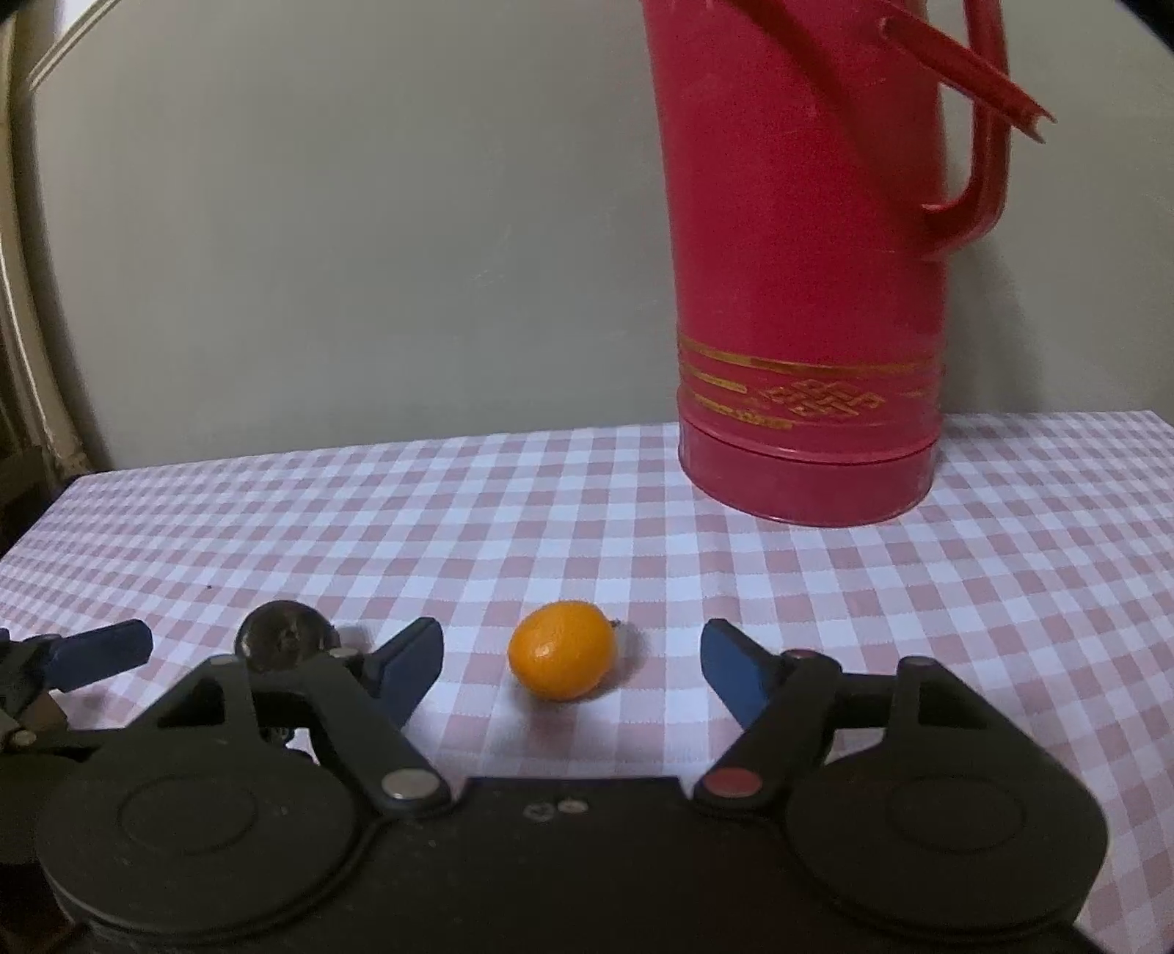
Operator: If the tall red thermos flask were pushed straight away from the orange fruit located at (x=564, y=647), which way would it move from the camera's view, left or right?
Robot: right
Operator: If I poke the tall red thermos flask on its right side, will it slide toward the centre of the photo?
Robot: yes
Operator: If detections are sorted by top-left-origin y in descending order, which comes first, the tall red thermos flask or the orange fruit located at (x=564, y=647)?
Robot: the orange fruit
